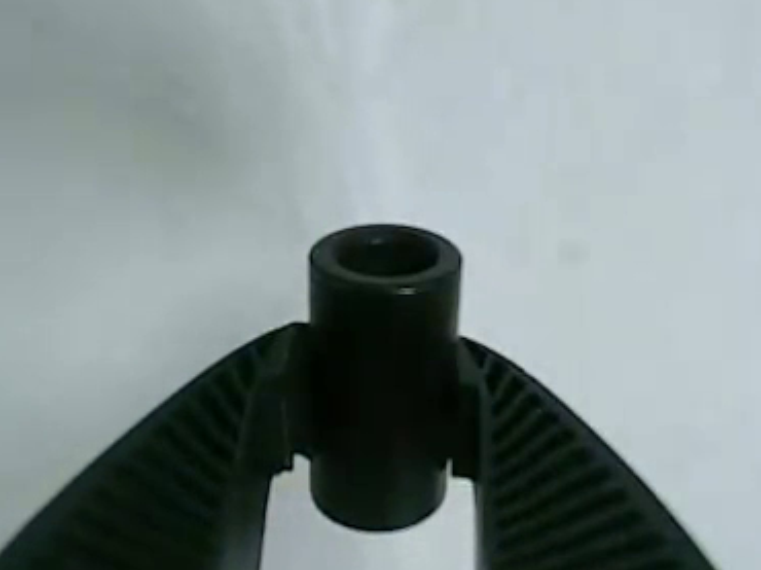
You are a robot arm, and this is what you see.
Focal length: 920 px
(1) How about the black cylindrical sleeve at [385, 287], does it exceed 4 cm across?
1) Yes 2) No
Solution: 2)
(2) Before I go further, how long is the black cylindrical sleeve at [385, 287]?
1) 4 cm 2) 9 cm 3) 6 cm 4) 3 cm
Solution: 1)
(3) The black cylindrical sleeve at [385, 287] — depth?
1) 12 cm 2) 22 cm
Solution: 1)
